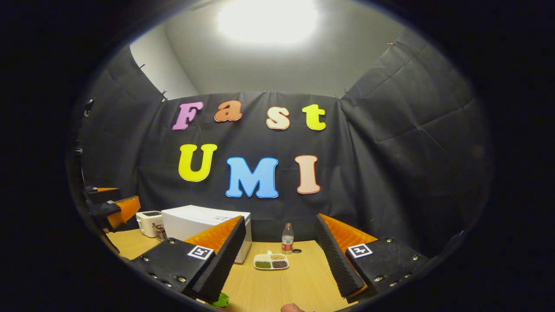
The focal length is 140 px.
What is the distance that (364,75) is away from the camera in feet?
2.490

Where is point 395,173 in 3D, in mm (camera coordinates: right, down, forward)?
(652, 92, 579)

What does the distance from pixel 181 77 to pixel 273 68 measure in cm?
175.5

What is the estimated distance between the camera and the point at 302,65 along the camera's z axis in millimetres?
1835

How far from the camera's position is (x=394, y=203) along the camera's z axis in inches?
21.47

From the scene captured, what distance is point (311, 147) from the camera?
0.983 metres

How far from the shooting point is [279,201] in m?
0.846

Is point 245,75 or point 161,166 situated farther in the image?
point 245,75

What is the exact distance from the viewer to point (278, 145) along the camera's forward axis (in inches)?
38.30

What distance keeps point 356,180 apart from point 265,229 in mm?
712

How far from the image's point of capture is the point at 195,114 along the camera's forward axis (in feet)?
3.258

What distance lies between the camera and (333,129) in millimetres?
1029

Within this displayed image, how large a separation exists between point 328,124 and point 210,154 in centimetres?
94.3

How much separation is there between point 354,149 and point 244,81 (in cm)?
248.0

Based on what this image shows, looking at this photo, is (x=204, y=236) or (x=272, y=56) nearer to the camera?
(x=204, y=236)

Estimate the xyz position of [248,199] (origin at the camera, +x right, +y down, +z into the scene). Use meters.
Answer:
(-0.194, 0.289, 0.836)

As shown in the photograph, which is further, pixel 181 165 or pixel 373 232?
pixel 181 165

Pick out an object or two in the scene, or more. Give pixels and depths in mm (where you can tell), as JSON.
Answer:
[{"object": "white toaster", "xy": [148, 223]}, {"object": "small dark cap", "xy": [297, 251], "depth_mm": 590}]
